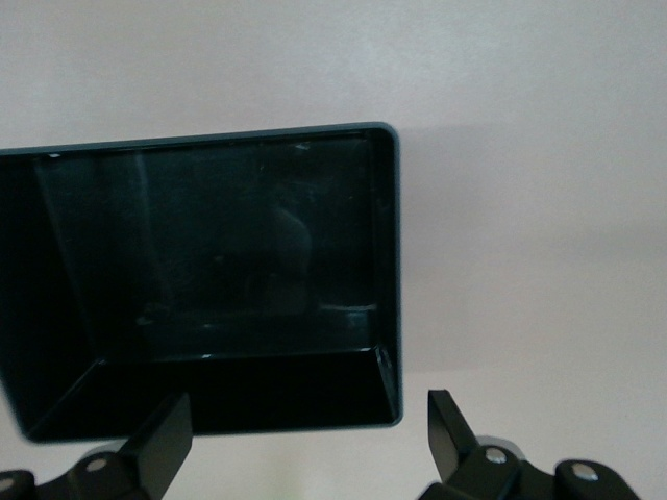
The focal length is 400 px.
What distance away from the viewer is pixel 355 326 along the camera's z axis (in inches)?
16.47

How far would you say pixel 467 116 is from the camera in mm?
350

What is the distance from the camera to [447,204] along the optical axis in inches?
14.82

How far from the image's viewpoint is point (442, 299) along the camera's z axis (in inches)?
16.09

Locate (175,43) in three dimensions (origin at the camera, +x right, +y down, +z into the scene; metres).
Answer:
(-0.133, -0.173, 0.332)

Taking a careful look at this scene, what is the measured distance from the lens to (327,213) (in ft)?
1.246

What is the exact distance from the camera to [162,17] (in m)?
0.326

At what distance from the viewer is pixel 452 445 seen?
0.376 feet

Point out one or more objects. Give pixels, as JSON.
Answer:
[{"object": "box", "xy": [388, 251]}]

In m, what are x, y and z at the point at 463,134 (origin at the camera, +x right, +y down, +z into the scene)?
(0.112, -0.103, 0.355)

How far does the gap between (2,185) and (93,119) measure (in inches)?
3.59

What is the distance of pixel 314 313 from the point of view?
413 mm

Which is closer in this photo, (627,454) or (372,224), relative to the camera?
(372,224)

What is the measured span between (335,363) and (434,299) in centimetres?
11.9

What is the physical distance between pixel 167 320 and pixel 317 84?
0.278 meters

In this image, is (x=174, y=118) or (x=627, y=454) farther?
(x=627, y=454)

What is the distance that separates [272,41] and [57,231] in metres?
0.271
